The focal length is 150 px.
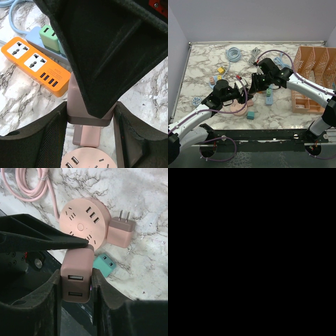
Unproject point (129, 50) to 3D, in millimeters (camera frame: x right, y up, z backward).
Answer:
(25, 18, -81)

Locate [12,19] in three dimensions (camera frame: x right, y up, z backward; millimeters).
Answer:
(-181, 164, -404)

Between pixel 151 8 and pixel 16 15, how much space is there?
0.422 metres

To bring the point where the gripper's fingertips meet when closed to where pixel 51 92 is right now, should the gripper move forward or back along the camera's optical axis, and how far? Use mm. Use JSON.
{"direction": "forward", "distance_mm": 163}

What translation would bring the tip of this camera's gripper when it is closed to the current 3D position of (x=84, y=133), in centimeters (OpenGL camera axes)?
(-0.6, -6.3, -10.9)

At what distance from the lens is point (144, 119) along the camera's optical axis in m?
0.290

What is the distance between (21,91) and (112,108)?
248 millimetres

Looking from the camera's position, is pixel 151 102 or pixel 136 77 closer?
pixel 136 77

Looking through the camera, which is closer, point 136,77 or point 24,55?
point 136,77

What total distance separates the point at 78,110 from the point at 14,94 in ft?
0.768

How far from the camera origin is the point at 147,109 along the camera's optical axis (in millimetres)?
298

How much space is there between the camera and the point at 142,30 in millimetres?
74

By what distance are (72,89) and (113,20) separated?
0.201 ft

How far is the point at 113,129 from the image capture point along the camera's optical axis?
0.284 m

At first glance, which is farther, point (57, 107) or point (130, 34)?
point (57, 107)

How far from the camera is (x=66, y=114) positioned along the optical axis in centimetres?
13.4

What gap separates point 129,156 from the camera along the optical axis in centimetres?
7.8

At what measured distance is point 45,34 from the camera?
28.8 centimetres

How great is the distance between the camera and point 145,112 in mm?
295

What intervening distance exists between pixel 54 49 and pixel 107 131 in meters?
0.192

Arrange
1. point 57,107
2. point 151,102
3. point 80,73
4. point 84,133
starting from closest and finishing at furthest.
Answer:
point 80,73 < point 57,107 < point 84,133 < point 151,102

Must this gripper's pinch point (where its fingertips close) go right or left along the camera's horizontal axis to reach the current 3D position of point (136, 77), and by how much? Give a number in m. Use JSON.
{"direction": "right", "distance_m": 0.024}

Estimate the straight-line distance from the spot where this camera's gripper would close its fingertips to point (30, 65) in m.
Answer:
0.205

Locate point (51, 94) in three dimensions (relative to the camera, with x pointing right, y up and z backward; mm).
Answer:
(-66, -23, -317)

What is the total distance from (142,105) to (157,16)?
25.6 centimetres

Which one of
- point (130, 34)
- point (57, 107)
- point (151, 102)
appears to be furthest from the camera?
point (151, 102)

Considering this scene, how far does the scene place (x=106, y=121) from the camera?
0.425 feet
